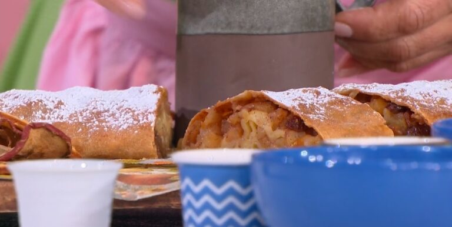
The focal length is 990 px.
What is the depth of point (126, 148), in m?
0.643
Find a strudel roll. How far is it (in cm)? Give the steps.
Location: (282, 121)
Endpoints: (188, 126), (379, 116)
Size in the image = sqrt((379 - 188)**2 + (126 - 116)**2) = 191 px
Physical size ~ 12.0 cm
Distance from the camera = focal length * physical size / size in the image = 990 * 12.0 / 191 = 62.2 cm
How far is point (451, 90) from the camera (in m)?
0.676
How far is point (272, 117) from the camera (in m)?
0.627
